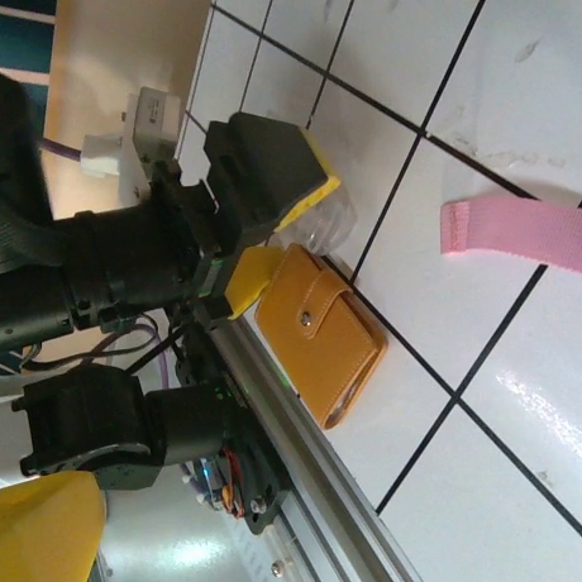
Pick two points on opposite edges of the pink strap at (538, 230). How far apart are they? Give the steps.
Real size ≈ 2.3 cm
Endpoints: (533, 258), (543, 203)
Size in pixels = √((543 − 533)² + (258 − 203)²) = 56 px
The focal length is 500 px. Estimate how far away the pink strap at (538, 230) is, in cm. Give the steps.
Distance from the camera = focal length × real size ÷ size in pixels = 500 × 2.3 ÷ 56 = 20.5 cm
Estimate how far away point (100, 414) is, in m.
0.344
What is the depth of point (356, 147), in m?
0.308
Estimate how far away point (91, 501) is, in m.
0.090
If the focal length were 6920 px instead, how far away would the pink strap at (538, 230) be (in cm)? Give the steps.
Distance from the camera = focal length × real size ÷ size in pixels = 6920 × 2.3 ÷ 56 = 284.2 cm
